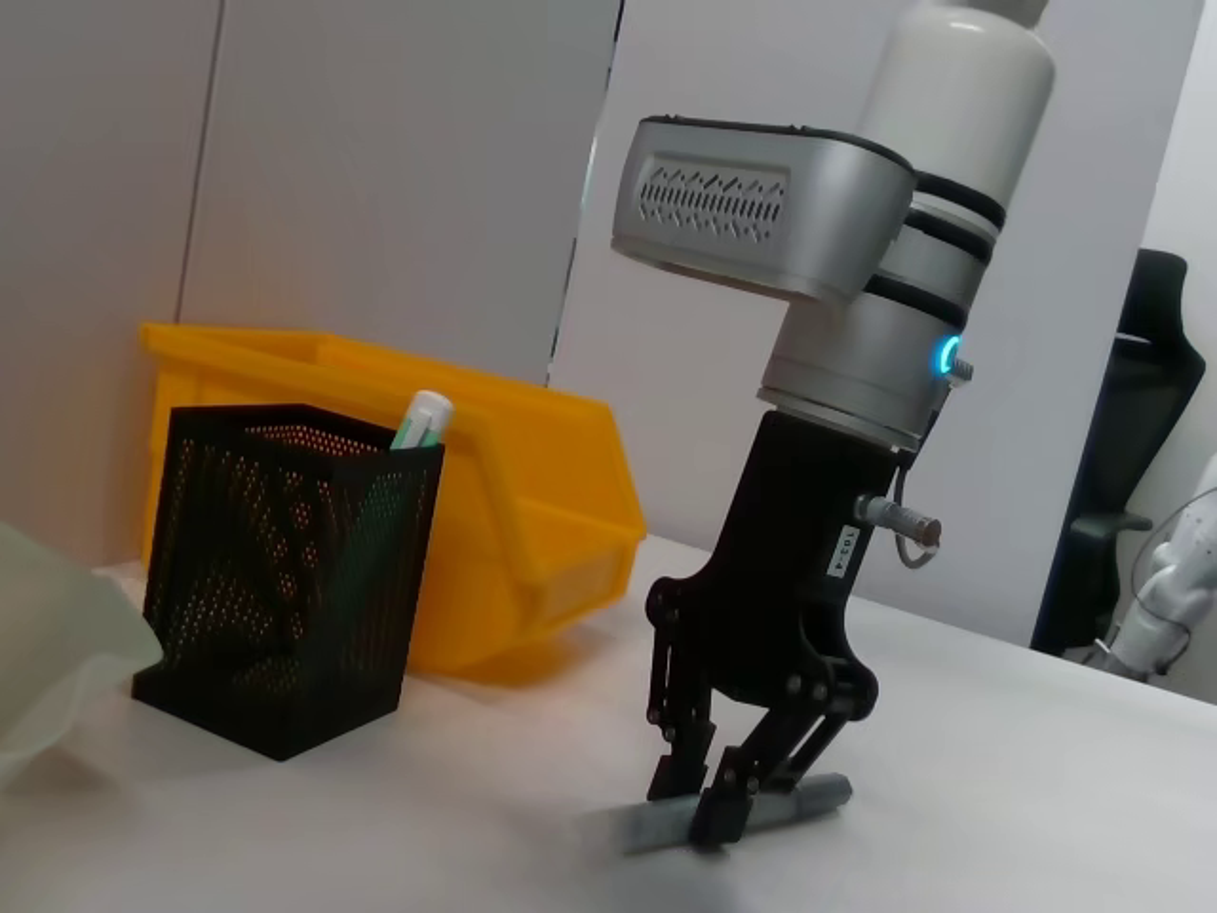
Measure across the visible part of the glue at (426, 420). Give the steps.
Actual size ≈ 2.2 cm
Endpoints: (414, 447), (439, 394)
Size in pixels = sqrt((439 - 414)^2 + (447 - 394)^2) = 59 px
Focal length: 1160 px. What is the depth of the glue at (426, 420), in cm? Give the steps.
Depth = focal length * actual size / size in pixels = 1160 * 2.2 / 59 = 43.3 cm
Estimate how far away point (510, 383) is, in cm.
62.0
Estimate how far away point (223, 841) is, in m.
0.346
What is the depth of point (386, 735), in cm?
44.2
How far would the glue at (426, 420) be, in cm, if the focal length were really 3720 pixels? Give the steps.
Depth = focal length * actual size / size in pixels = 3720 * 2.2 / 59 = 138.7 cm
